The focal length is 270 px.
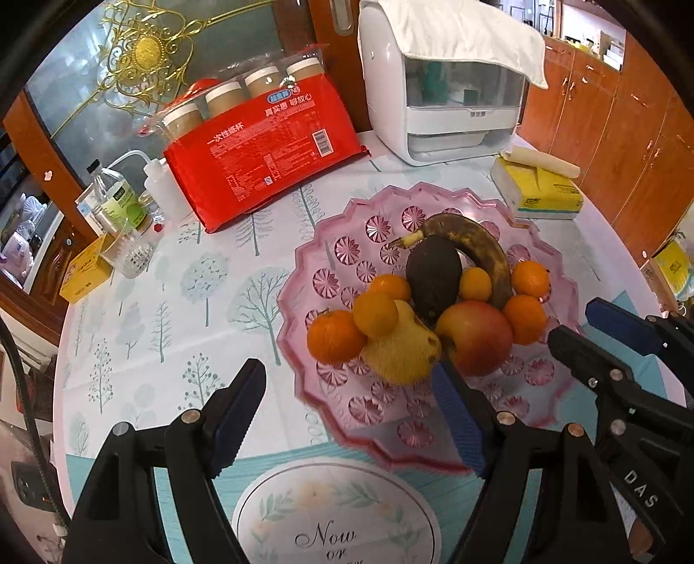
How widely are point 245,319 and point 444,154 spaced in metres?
0.401

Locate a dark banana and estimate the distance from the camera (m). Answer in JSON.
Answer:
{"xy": [477, 243], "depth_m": 0.239}

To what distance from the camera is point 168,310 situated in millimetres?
319

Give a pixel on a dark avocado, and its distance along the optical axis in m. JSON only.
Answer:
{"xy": [434, 273], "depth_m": 0.236}

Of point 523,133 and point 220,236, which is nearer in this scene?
point 220,236

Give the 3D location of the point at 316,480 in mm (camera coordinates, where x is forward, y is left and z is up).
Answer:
(202, 27, -172)

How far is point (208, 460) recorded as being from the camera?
2.37 inches

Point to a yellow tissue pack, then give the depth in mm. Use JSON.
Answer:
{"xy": [538, 191], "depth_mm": 278}

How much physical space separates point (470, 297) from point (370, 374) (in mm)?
114

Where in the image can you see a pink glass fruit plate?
[347,243]

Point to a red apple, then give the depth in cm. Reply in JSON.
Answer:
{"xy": [475, 336], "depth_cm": 18.9}

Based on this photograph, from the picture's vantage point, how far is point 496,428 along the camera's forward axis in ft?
0.218

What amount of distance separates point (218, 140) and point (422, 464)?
41.6cm

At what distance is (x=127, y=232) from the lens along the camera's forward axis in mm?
328

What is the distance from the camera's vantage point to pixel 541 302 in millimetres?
211

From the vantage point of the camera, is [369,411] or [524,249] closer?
[369,411]

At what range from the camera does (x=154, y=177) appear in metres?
0.336

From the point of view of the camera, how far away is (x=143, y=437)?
0.200ft

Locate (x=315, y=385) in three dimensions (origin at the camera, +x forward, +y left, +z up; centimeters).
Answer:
(18.7, 2.2, -6.7)

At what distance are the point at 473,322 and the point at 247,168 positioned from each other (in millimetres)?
339

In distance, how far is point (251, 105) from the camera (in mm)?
282

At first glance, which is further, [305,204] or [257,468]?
[305,204]

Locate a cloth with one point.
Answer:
(463, 32)
